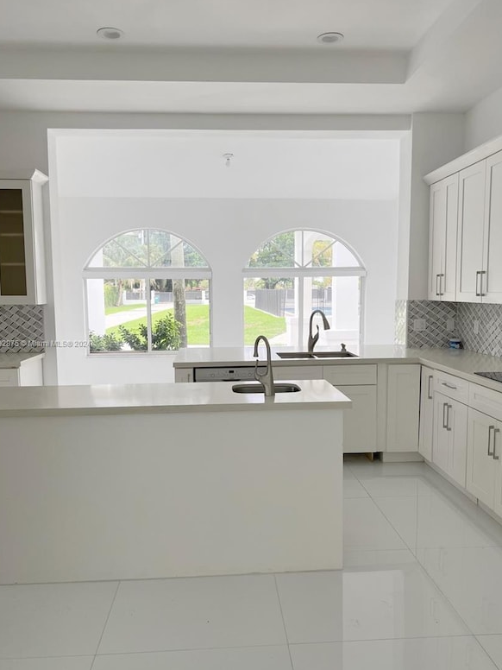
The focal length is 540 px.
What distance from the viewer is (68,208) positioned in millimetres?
7480

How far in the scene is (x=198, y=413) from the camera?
249 cm

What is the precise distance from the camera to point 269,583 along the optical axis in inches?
97.2

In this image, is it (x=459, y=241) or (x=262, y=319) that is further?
(x=262, y=319)

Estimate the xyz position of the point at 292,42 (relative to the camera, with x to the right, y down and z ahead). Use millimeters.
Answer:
(272, -1895, 3537)

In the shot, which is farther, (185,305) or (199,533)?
(185,305)

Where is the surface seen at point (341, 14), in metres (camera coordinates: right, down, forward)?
(0.53, -1.86, 3.17)

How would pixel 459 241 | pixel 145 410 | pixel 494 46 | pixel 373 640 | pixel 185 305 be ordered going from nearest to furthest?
pixel 373 640 → pixel 145 410 → pixel 494 46 → pixel 459 241 → pixel 185 305

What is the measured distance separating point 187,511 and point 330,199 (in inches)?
242

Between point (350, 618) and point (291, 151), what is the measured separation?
17.5 feet

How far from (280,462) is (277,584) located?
549 millimetres

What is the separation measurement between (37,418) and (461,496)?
8.78ft

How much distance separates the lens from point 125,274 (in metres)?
7.84

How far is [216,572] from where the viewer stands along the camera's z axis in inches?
100

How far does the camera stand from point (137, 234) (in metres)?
7.75

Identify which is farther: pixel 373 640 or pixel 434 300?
pixel 434 300

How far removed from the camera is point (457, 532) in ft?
9.79

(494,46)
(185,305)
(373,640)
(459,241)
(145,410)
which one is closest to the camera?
(373,640)

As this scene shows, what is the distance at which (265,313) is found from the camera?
808 centimetres

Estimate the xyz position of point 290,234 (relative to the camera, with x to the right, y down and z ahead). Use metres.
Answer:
(0.58, -1.48, 7.97)

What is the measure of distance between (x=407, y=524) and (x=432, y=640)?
1068 millimetres

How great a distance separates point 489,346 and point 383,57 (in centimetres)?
223

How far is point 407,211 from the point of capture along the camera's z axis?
4.61m
